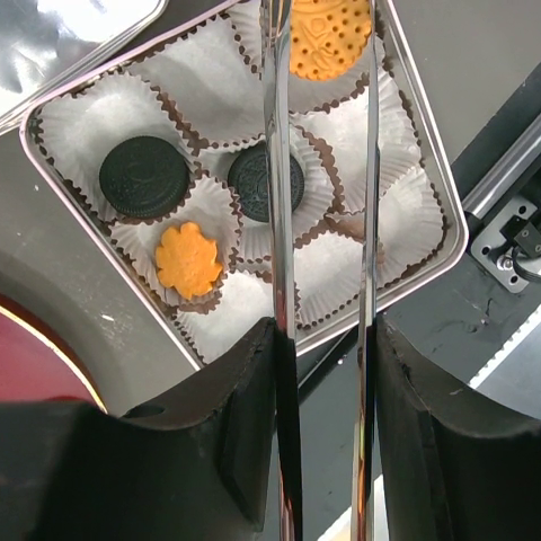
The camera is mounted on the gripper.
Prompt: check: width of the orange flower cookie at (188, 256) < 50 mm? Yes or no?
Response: Yes

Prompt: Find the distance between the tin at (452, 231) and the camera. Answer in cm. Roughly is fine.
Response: About 28 cm

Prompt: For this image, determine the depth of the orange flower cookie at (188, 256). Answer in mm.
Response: About 258 mm

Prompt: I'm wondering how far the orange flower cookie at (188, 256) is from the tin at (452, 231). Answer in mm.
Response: About 164 mm

